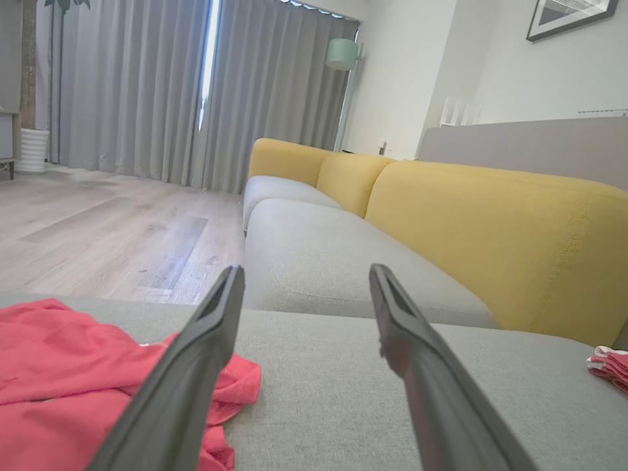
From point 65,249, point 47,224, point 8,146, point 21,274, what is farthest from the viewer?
point 8,146

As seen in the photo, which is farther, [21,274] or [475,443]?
[21,274]

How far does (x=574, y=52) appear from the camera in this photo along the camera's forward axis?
52.42 inches

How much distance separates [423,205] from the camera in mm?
1241

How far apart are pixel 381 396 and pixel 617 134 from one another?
1.091 metres

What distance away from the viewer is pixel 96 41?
295.5 cm

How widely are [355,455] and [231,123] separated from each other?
3574mm

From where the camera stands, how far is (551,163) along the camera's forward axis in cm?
110.0

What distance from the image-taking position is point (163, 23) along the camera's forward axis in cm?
304.9

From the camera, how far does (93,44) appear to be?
9.696ft

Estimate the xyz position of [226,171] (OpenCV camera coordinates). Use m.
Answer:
(-0.965, -0.698, 3.520)

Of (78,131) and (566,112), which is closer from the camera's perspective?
(566,112)

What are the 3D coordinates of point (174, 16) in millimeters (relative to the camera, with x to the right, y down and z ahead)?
(-1338, -2104, 3056)

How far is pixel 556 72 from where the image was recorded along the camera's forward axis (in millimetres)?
1404

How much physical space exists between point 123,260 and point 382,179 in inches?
50.06

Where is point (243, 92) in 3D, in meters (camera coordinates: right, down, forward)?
(-0.738, -1.488, 3.363)

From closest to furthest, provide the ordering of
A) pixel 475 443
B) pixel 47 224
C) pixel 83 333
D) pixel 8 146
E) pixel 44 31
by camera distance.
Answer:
1. pixel 475 443
2. pixel 83 333
3. pixel 47 224
4. pixel 8 146
5. pixel 44 31

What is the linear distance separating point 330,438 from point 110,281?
1.199 meters

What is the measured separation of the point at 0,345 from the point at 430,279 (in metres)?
0.820

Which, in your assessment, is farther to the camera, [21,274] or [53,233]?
[53,233]

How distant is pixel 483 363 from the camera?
0.416m

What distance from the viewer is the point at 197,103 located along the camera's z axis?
10.802 ft

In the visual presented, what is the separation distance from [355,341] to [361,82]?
3.159 meters
